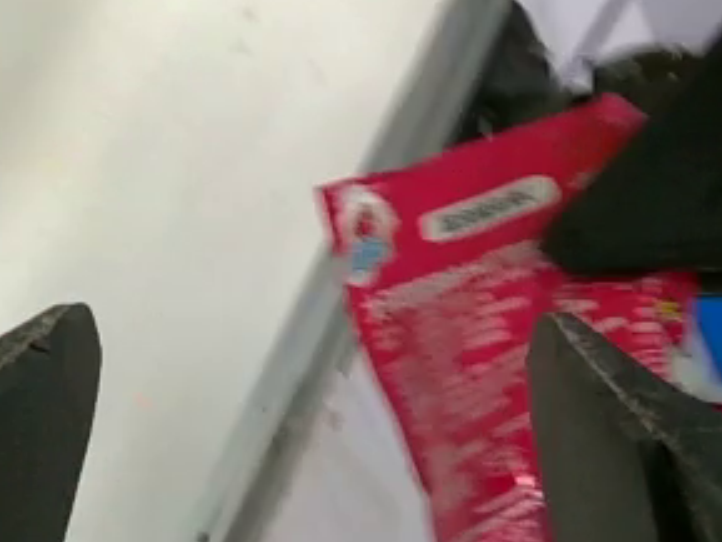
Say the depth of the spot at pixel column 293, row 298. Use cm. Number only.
45.0

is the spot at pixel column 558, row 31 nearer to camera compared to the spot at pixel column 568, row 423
no

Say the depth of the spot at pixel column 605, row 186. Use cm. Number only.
20.4

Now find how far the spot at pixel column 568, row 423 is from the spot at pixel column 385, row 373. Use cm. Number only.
7.7

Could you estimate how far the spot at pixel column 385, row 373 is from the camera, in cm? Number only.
20.0

